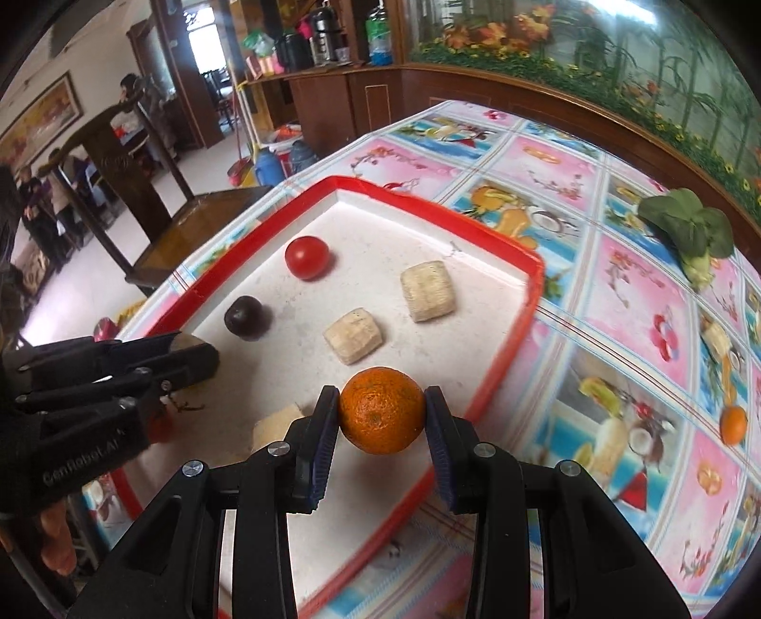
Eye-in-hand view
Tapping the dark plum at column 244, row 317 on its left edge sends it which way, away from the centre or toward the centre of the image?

toward the centre

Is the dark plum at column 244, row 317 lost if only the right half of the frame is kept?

yes

